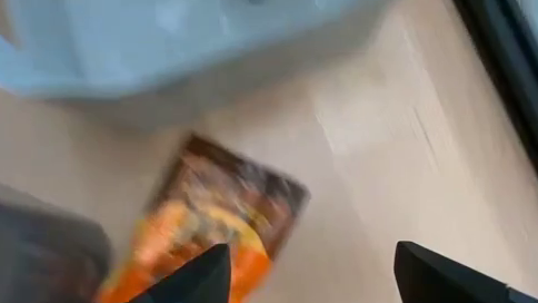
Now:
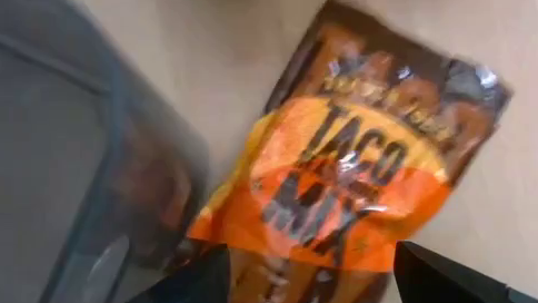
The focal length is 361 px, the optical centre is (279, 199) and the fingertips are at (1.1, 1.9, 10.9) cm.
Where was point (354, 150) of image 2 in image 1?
[209, 239]
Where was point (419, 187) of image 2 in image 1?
[252, 261]
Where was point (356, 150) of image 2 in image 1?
[211, 239]
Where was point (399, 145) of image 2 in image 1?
[235, 234]
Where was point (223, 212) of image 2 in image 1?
[120, 286]
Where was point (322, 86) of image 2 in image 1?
[185, 195]
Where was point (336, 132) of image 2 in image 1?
[193, 227]
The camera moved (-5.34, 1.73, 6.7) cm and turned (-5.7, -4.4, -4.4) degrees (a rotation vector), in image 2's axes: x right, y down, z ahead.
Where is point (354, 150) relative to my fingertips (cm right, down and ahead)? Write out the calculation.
Same point in image 1: (209, 239)
Lens distortion: small
Without the rotation = (209, 239) rotated by (5.7, 4.4, 4.4) degrees = (236, 198)
Shift in x = 236 - 354 = -118 px
Pixels from centre = 236 - 279 = -43 px
Depth = (focal length × move right - pixels from centre × move ahead) / shift = (361 × (-5.34) - (-43) × 6.7) / (-118) = (-1927.74 - (-288.1)) / (-118) = -1639.64 / (-118) = 13.9 cm
Right of the camera = (x - centre x) × depth / focal length = (354 - 279) × 13.9 / 361 = 2.9 cm
Down from the camera = (y - centre y) × depth / focal length = (150 - 199) × 13.9 / 361 = -1.9 cm
Offset = (right, down, depth) - fingertips = (2.9, -1.9, 13.9) - (1.1, 1.9, 10.9) = (1.8, -3.8, 3.0) cm
If I closed now, would that point be between the fingertips? no
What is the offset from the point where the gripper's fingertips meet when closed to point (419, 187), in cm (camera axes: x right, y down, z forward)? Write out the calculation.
Same point in image 1: (252, 261)
Lens distortion: small
Without the rotation = (252, 261) rotated by (5.7, 4.4, 4.4) degrees = (277, 223)
Shift in x = 277 - 419 = -142 px
Pixels from centre = 277 - 279 = -2 px
Depth = (focal length × move right - pixels from centre × move ahead) / shift = (361 × (-5.34) - (-2) × 6.7) / (-142) = (-1927.74 - (-13.4)) / (-142) = -1914.34 / (-142) = 13.5 cm
Right of the camera = (x - centre x) × depth / focal length = (419 - 279) × 13.5 / 361 = 5.2 cm
Down from the camera = (y - centre y) × depth / focal length = (187 - 199) × 13.5 / 361 = -0.4 cm
Offset = (right, down, depth) - fingertips = (5.2, -0.4, 13.5) - (1.1, 1.9, 10.9) = (4.1, -2.3, 2.6) cm
If I closed now, would that point be between the fingertips? no
